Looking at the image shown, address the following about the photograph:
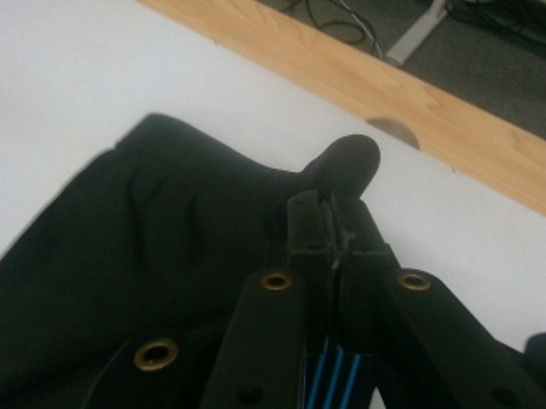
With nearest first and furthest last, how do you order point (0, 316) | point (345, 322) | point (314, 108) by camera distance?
point (345, 322)
point (0, 316)
point (314, 108)

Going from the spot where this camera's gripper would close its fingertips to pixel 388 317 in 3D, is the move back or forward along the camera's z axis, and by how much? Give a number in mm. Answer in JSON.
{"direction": "back", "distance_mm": 43}

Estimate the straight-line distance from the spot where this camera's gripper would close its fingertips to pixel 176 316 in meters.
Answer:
0.100

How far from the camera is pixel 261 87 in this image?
26.6 centimetres

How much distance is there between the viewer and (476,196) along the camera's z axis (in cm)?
23.1

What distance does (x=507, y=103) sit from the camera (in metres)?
1.246

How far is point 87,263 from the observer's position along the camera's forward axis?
0.186 meters

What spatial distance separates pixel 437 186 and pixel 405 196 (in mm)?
25

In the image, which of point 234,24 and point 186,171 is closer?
point 186,171

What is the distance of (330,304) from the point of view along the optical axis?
3.12 inches

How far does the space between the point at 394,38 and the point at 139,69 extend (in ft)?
4.429

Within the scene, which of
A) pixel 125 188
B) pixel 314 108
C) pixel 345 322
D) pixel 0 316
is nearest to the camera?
pixel 345 322

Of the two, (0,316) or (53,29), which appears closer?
(0,316)

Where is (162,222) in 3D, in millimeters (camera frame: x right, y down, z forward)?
(-58, 10, 200)

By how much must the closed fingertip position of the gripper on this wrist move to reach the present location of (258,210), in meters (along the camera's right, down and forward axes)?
(-0.021, -0.003, 0.093)

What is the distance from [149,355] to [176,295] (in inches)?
4.95

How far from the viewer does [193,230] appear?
0.653 feet

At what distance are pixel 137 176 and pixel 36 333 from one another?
0.090 m

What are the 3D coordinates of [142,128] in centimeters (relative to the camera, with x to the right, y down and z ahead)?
(-8.0, -4.7, 23.2)

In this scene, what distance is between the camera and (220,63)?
0.275m

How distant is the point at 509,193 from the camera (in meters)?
0.265

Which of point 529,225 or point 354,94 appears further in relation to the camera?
point 354,94

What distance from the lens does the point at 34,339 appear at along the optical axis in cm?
16.6

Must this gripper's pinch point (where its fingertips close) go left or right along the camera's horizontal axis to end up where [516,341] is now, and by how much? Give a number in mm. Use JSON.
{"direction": "right", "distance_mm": 111}

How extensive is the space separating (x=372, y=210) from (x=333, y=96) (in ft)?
0.403

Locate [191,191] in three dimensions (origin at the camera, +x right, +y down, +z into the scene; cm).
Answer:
(-4.5, -0.7, 21.0)

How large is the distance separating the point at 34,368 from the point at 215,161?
132 millimetres
